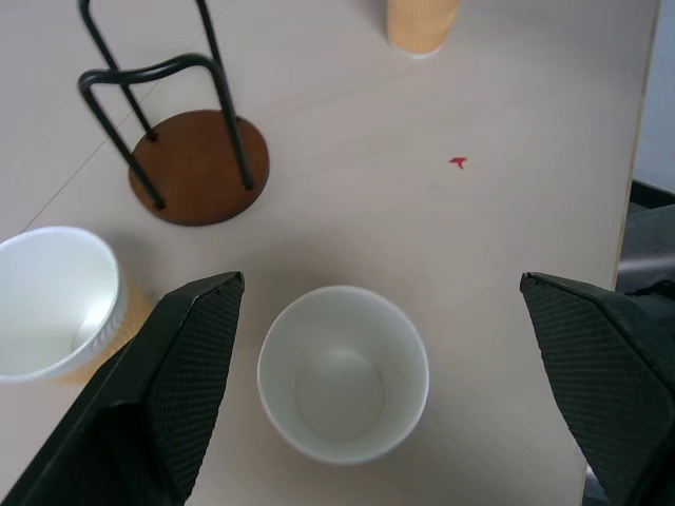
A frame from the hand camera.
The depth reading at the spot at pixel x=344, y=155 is 32.4 cm.
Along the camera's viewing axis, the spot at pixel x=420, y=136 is 33.3 cm out.
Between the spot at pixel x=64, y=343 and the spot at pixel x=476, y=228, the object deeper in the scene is the spot at pixel x=476, y=228.
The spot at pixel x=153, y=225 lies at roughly 29.3 cm from the camera.
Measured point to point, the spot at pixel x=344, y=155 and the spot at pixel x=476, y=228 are 11.4 cm apart.
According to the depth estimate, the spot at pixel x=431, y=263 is 28.9 cm from the camera.
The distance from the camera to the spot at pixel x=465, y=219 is 30.3 cm.
